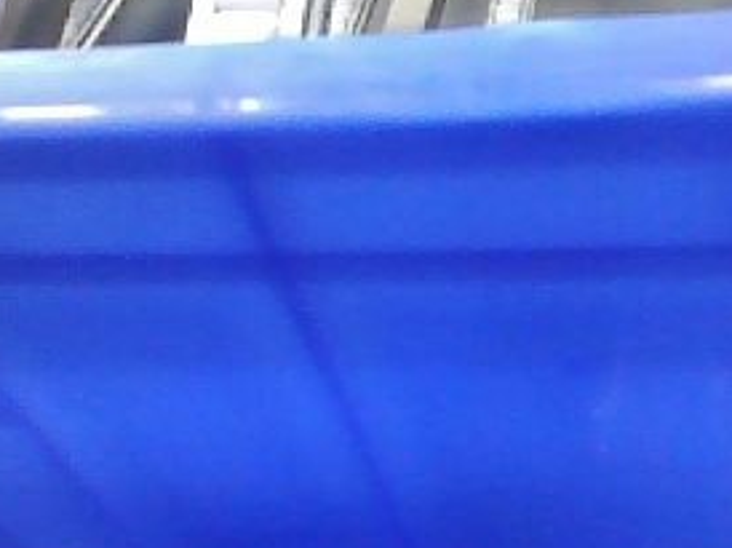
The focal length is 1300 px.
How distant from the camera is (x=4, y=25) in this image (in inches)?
16.14

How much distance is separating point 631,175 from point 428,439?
0.082 m

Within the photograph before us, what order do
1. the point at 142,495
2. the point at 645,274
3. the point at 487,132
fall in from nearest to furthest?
the point at 487,132
the point at 645,274
the point at 142,495

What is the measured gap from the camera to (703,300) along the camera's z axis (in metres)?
0.187

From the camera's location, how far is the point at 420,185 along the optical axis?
0.172 metres

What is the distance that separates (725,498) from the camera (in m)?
0.240

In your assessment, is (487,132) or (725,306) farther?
(725,306)

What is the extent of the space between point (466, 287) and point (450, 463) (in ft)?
0.193

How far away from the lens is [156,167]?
175 mm

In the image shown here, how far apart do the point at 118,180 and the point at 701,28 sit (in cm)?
7.8

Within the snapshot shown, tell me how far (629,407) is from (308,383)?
5.4cm

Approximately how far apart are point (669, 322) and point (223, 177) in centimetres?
6.9

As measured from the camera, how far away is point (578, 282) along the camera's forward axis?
0.187 m

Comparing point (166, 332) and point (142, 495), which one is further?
point (142, 495)

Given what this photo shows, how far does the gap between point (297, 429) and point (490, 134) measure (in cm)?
8.9

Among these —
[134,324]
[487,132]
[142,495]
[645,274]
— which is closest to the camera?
[487,132]

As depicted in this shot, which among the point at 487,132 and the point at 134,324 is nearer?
the point at 487,132

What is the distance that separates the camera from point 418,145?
165 millimetres

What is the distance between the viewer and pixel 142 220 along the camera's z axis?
18.6 centimetres

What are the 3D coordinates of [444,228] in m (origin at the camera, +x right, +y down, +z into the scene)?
(0.011, -0.006, 0.179)

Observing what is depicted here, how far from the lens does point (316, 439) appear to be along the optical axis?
9.37 inches

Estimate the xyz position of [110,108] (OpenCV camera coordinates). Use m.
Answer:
(-0.033, -0.021, 0.171)

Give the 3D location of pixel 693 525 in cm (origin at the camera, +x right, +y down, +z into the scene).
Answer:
(6.3, 4.8, 25.0)
